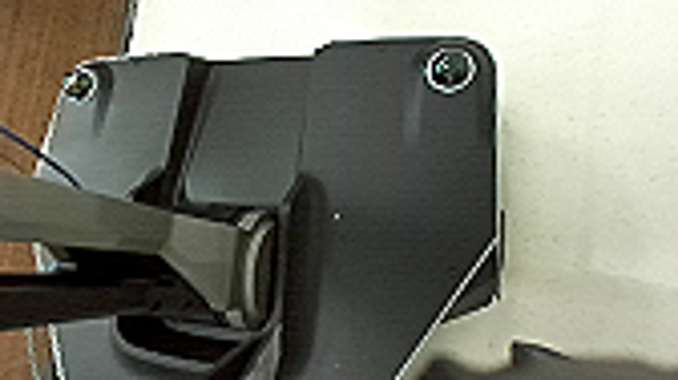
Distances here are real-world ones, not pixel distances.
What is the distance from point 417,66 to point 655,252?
0.486m

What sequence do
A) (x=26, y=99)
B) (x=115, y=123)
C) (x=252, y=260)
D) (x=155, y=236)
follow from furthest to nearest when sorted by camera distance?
1. (x=26, y=99)
2. (x=115, y=123)
3. (x=252, y=260)
4. (x=155, y=236)

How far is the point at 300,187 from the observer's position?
428 mm

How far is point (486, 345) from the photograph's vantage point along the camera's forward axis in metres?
0.611

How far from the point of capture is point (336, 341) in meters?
0.377

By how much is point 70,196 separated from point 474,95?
390mm

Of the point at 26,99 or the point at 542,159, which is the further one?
the point at 26,99

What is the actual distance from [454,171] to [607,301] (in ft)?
1.290

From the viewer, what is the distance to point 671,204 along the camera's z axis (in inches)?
22.46

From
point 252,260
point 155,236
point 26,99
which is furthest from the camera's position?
point 26,99

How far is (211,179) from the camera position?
49.6cm

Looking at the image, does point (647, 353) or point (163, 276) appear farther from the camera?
point (647, 353)

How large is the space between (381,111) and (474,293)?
233 mm

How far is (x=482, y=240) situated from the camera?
38.3 centimetres

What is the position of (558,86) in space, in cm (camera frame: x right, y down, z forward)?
(38.4, -18.0, 63.4)

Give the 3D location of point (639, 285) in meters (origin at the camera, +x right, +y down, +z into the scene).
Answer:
(0.470, 0.148, 0.567)

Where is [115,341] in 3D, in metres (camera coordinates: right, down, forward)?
(-0.263, 0.179, 0.430)

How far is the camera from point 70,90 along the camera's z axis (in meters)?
0.565

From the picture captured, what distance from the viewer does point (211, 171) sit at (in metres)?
0.500

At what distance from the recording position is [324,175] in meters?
0.428

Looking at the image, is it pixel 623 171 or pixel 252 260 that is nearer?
pixel 252 260

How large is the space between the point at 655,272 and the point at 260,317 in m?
0.606

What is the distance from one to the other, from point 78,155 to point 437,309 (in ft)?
1.767
